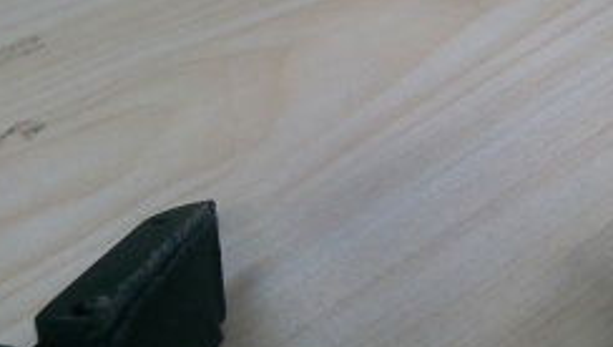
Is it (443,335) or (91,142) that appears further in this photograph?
(91,142)

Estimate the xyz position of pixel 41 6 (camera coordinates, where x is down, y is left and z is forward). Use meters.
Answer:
(-0.044, 0.069, 0.159)

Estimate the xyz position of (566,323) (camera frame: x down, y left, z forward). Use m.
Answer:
(0.029, -0.050, 0.098)

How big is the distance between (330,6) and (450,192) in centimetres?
6.2

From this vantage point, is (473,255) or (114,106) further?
(114,106)

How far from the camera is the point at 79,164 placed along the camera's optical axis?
0.434ft

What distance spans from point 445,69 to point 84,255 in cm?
9.1

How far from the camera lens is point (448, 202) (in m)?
0.114

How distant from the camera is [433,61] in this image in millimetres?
133

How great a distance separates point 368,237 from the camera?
0.371ft

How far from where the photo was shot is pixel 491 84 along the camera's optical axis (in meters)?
0.128

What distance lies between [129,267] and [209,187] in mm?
52

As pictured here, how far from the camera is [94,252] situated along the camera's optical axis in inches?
4.75

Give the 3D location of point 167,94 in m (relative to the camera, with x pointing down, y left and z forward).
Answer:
(-0.019, 0.033, 0.139)

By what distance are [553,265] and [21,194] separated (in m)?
0.116

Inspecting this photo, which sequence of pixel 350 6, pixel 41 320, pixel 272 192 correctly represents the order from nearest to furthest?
1. pixel 41 320
2. pixel 272 192
3. pixel 350 6

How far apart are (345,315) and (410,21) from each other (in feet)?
0.257

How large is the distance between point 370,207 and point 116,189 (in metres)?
0.056

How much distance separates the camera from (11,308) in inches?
4.61

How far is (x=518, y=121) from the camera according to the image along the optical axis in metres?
0.122

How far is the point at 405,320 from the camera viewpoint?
10.4cm

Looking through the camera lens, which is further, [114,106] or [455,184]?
[114,106]

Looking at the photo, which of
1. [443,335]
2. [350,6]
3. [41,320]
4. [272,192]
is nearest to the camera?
[41,320]
